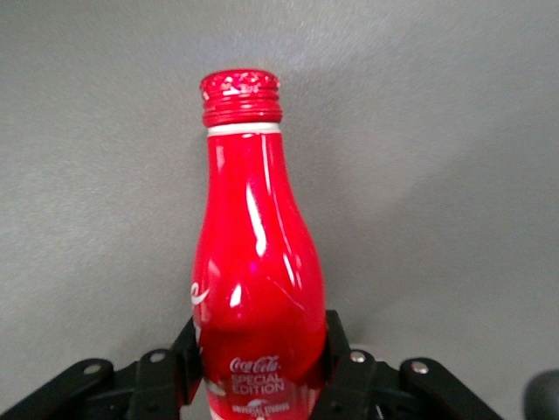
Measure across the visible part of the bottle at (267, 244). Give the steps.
True size ≈ 3.9 cm
Opposite edges: (197, 248), (312, 242)
Size in pixels = √((312 - 197)² + (248 - 242)²) = 115 px
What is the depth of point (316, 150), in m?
0.158
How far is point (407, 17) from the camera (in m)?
0.152
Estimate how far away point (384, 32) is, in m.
0.152
